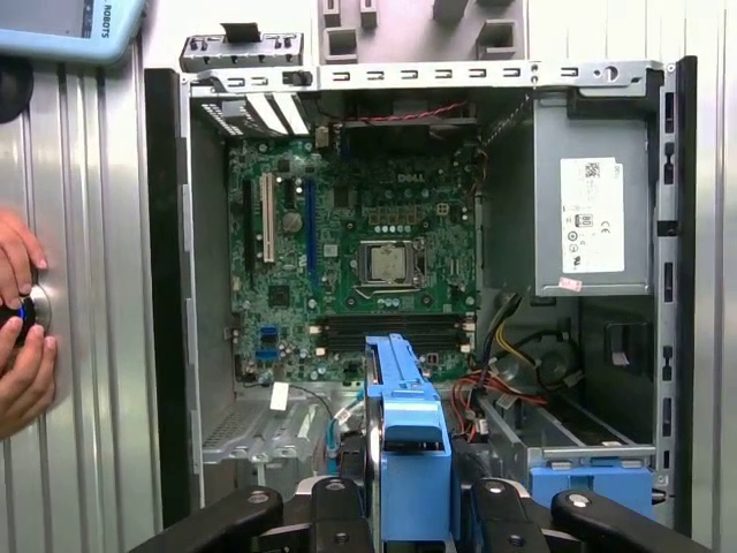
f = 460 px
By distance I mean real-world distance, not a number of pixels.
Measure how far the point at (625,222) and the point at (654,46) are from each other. approx 27.5 centimetres
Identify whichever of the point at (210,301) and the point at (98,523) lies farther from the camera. The point at (98,523) is further.
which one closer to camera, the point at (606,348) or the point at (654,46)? That's the point at (606,348).
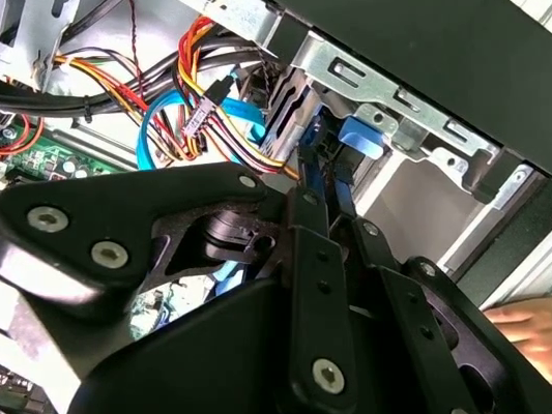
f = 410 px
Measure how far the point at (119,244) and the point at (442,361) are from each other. approx 6.4 centimetres
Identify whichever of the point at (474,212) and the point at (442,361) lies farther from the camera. The point at (474,212) is further.
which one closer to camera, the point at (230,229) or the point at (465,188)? That's the point at (230,229).
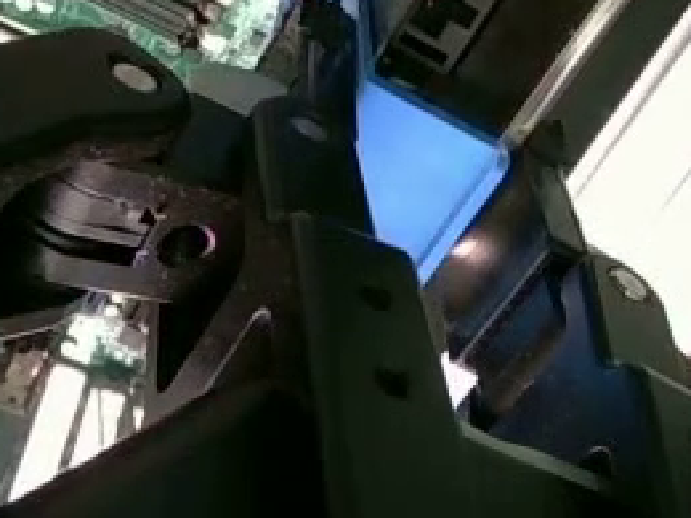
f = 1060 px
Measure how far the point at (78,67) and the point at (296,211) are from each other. approx 2.6 centimetres
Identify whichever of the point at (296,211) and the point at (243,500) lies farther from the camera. The point at (296,211) is further.
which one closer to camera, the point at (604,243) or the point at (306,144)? That's the point at (306,144).
